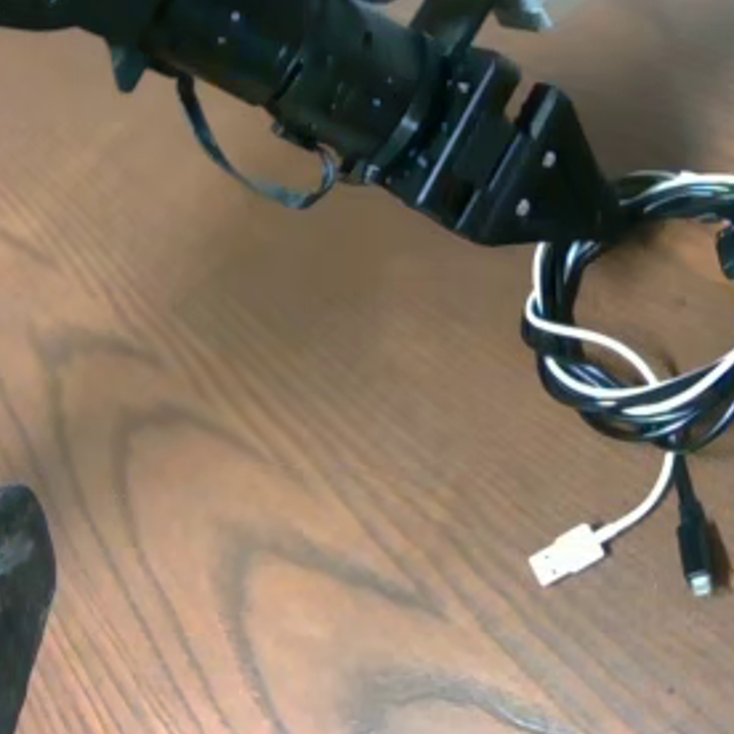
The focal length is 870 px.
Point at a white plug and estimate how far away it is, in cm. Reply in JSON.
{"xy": [570, 554], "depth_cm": 32.6}
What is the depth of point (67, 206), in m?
0.600
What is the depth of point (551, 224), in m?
0.347
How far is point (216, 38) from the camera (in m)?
0.280
